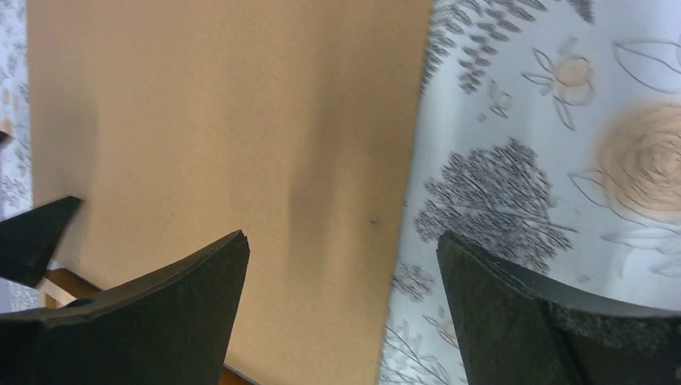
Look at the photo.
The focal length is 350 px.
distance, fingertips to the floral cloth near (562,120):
0.096 m
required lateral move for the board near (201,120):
left
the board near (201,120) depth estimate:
0.220 m
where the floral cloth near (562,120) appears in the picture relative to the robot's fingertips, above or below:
above
